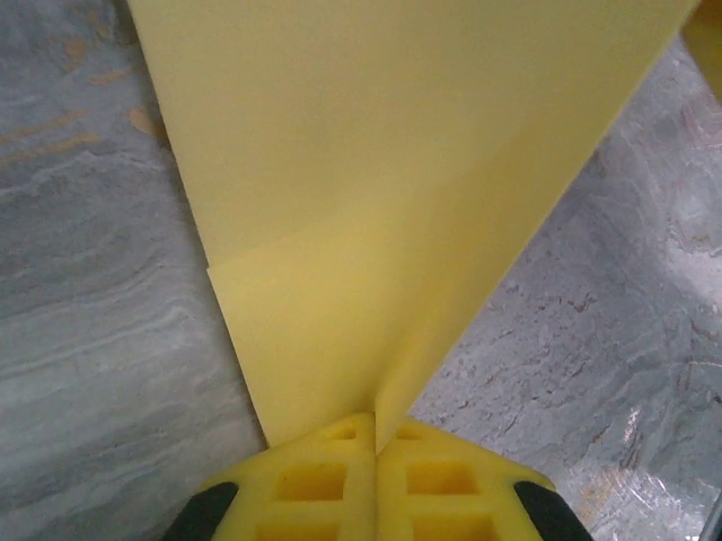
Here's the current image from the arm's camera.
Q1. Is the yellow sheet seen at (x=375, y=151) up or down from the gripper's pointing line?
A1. Up.

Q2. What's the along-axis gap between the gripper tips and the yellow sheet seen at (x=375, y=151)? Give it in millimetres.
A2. 26 mm.

